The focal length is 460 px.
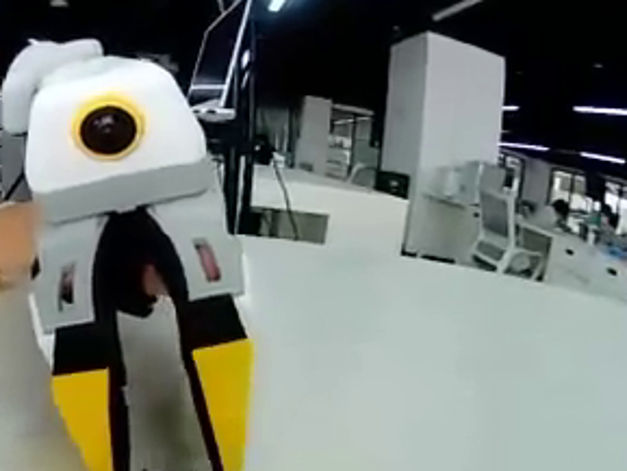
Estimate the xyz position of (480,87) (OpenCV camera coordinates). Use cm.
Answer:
(188.8, -163.4, 462.5)

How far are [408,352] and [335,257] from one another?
29.3cm

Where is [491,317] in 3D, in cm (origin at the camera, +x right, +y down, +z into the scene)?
(19.6, 7.6, 46.7)

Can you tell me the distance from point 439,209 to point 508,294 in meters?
4.071

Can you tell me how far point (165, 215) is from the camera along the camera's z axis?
0.590 ft

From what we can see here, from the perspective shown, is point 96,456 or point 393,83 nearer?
point 96,456

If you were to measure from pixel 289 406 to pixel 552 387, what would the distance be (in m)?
0.227

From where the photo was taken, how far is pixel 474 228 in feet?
12.807

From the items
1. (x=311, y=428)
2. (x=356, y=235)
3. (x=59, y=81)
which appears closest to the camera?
(x=59, y=81)

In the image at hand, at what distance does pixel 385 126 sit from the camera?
214.32 inches

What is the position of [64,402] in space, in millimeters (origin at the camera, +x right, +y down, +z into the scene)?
(-83, 55, 130)

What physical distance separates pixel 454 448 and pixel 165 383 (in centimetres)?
15.4

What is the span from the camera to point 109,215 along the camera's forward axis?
0.175m

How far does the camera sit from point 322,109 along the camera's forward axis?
18.075 feet

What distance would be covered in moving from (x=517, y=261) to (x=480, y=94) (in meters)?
2.313

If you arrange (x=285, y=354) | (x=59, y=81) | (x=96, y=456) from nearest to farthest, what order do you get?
(x=96, y=456) < (x=59, y=81) < (x=285, y=354)

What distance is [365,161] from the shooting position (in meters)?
5.651

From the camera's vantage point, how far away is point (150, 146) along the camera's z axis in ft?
0.560

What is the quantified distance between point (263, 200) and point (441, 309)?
5.266 ft

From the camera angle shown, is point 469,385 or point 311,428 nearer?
point 311,428

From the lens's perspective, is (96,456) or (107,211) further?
(107,211)

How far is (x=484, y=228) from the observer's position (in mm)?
3456

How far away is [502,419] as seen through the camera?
0.249 metres
